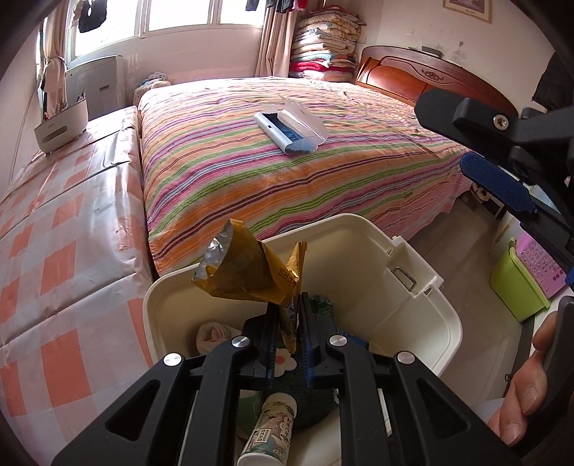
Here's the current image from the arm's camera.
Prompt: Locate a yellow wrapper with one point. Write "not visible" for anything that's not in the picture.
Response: (247, 276)

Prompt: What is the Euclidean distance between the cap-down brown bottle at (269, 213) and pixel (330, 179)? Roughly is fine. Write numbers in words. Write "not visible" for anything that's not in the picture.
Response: not visible

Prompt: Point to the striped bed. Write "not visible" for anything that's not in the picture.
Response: (287, 172)

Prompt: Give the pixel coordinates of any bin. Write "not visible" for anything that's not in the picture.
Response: (412, 297)

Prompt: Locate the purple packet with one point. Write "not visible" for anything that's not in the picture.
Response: not visible

